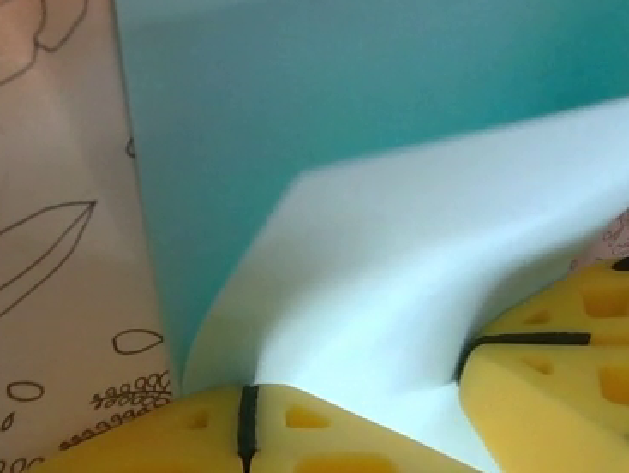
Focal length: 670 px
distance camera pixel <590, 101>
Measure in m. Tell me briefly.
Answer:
Close to 0.116 m.
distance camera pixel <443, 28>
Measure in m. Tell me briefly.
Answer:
Close to 0.081 m.
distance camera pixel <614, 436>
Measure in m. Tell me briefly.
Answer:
Close to 0.112 m.
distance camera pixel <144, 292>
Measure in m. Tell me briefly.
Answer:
Close to 0.073 m.
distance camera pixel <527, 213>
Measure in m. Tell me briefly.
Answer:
Close to 0.121 m.
